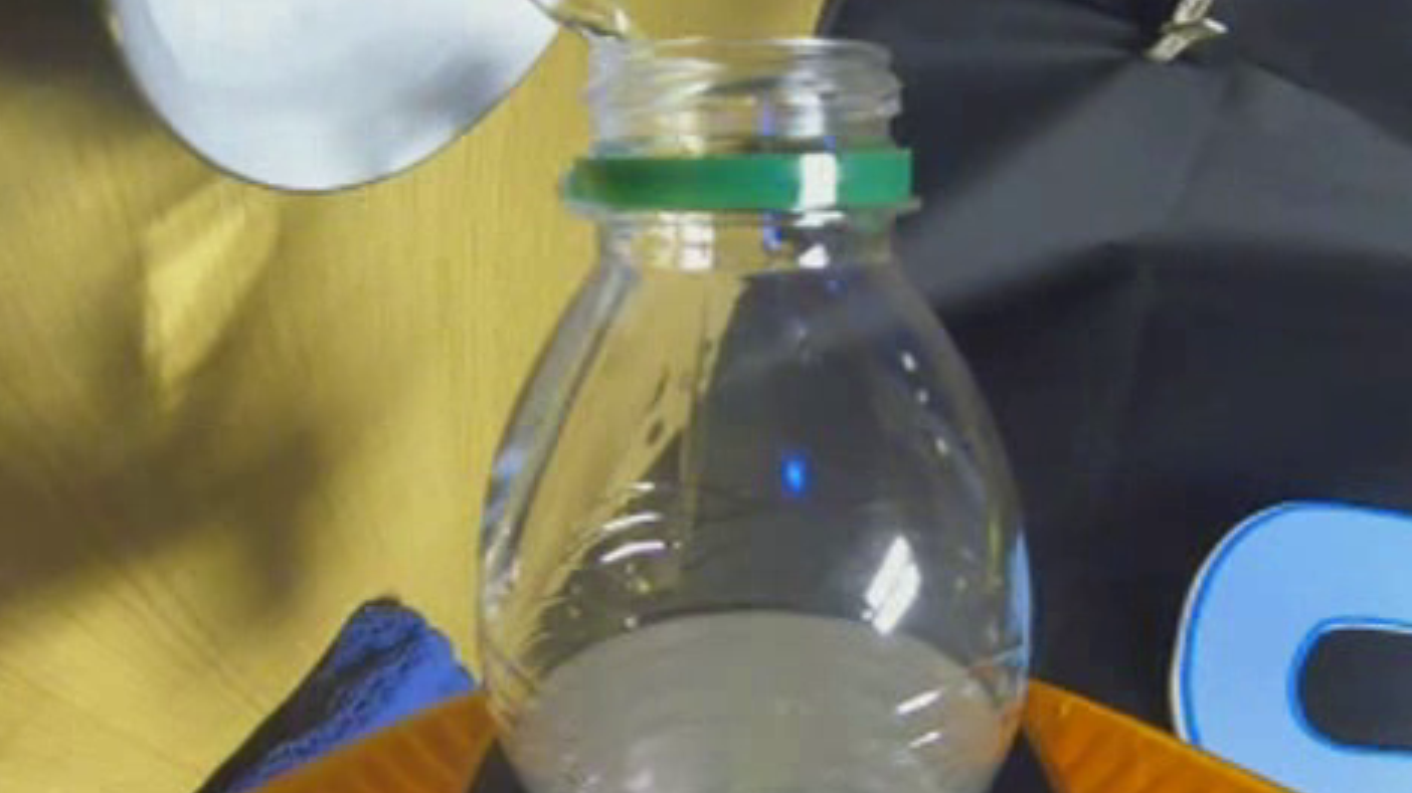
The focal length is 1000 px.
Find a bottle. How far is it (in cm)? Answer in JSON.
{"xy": [758, 580], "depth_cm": 9.5}
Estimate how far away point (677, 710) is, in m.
0.097
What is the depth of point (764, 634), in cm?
9.6
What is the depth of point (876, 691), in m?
0.098
